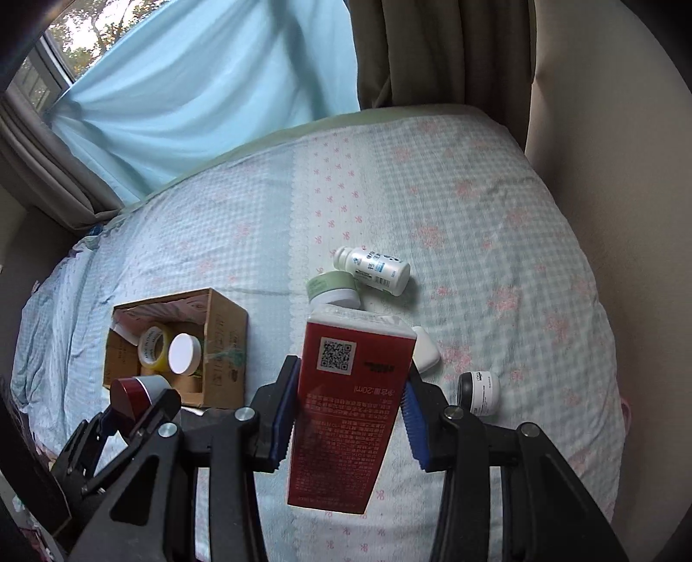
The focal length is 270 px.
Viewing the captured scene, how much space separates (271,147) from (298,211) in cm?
26.6

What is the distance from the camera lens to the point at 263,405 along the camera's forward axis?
81 mm

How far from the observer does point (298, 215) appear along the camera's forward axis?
1.555 feet

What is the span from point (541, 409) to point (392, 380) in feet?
1.023

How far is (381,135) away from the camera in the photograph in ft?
1.656

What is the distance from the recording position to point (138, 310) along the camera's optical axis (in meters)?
0.391

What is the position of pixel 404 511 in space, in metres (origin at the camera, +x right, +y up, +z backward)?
(0.073, -0.273, -0.248)

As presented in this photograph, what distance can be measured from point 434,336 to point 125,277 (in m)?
0.802

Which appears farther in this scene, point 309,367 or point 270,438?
point 309,367

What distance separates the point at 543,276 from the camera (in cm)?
31.8

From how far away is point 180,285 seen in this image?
1.602 ft

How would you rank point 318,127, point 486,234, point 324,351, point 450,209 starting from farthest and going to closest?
point 318,127 → point 450,209 → point 486,234 → point 324,351

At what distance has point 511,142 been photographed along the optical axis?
1.462ft

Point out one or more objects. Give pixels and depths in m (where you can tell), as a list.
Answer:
- wall (606,173)
- tall red carton (346,415): 0.092 m

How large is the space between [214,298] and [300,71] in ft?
2.516

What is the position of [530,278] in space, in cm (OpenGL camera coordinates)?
(27.2, 2.7, -32.3)

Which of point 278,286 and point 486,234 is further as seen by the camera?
point 278,286

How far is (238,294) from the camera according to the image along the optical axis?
1.444 feet
